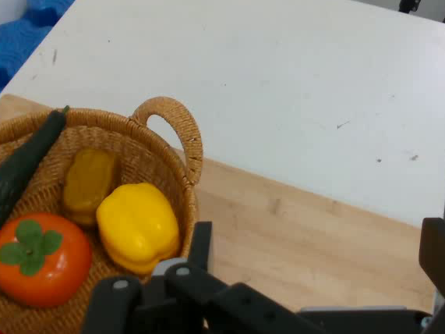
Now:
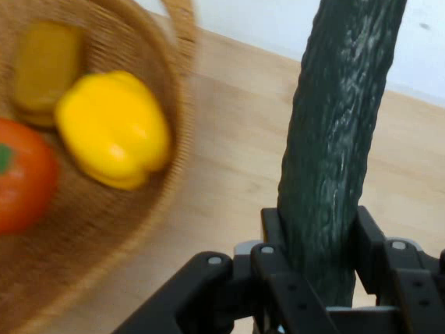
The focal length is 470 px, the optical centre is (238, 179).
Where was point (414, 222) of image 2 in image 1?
hidden
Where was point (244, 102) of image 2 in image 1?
[238, 211]
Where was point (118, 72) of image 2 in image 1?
[144, 184]
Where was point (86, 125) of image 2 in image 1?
[117, 220]
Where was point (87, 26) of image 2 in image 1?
[122, 154]
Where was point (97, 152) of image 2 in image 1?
[124, 240]
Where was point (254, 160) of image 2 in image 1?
[245, 255]
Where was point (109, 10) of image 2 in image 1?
[139, 143]
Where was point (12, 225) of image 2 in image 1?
[51, 299]
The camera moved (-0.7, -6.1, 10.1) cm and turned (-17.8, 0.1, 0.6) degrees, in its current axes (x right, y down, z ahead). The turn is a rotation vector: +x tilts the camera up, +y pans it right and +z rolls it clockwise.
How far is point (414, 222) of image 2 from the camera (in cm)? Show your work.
Match in image 1: hidden, so can't triangulate
Depth ≈ 40.8 cm
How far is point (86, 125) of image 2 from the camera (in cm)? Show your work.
Match in image 1: (117, 220)
Lens distortion: small
With the camera's turn undone = (117, 220) rotated by (17.8, -0.1, -0.6) degrees = (113, 73)
Parallax in y = 73 - 125 = -52 px
Pixels from centre = 73 - 179 = -106 px
Depth = (focal length × move down - pixels from centre × move ahead) / parallax = (470 × (-6.1) - (-106) × 10.1) / (-52) = (-2867 - (-1070.6)) / (-52) = -1796.4 / (-52) = 34.5 cm
